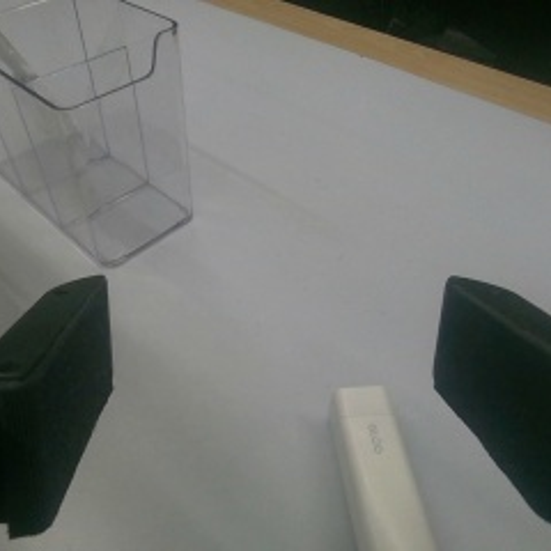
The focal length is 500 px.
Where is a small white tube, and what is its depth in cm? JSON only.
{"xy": [386, 515], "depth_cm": 14.7}
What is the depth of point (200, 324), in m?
0.224
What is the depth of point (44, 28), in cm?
24.7
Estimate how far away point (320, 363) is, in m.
0.209
